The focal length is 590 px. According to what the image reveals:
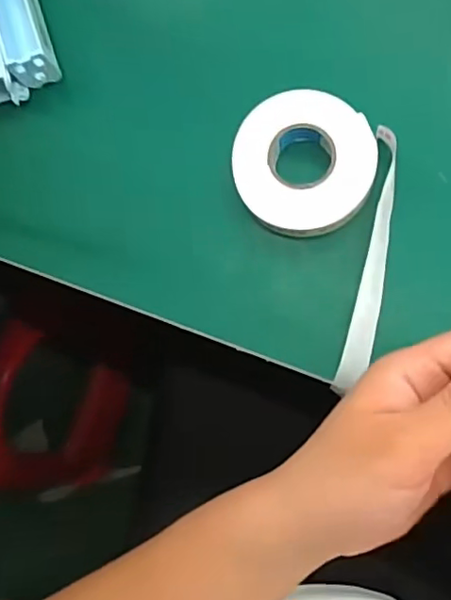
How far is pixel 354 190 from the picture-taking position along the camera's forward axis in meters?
0.360

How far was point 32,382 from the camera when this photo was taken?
117.5cm

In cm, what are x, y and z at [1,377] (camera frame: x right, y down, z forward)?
(-28.1, 10.1, 81.3)

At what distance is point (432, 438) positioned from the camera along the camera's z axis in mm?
240

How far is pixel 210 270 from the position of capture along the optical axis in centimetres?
52.3

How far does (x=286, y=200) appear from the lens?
36.6 cm

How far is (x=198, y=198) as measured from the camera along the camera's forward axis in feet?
1.692

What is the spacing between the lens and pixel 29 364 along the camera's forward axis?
1.158 metres

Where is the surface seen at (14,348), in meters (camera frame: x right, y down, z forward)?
(-0.267, 0.064, 0.821)

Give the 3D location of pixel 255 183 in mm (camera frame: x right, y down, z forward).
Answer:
(21, -73, 369)

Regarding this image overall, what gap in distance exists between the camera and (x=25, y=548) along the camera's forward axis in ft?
4.575

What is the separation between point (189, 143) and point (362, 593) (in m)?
0.385

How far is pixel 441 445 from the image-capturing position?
23.8 centimetres

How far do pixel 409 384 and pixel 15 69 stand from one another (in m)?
0.323

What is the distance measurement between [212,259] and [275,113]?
0.580 ft
